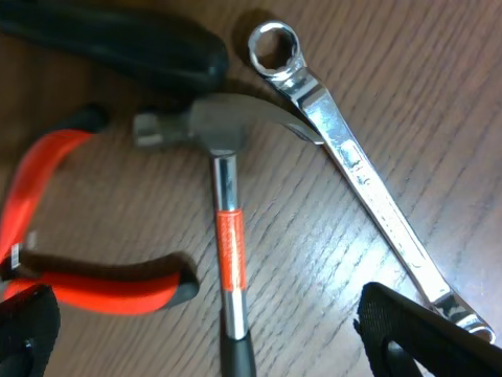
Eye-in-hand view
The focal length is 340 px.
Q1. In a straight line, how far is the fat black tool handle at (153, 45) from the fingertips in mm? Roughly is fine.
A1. around 82 millimeters

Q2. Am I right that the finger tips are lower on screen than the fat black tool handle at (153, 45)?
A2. yes

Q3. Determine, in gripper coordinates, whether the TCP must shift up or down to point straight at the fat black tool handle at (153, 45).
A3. up

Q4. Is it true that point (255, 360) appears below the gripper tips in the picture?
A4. yes

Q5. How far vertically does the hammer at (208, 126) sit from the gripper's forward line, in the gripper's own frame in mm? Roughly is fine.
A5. up: 41 millimeters

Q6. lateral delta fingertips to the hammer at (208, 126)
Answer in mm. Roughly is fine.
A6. right: 2 millimeters

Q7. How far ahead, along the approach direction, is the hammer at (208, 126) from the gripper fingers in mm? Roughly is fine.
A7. around 45 millimeters

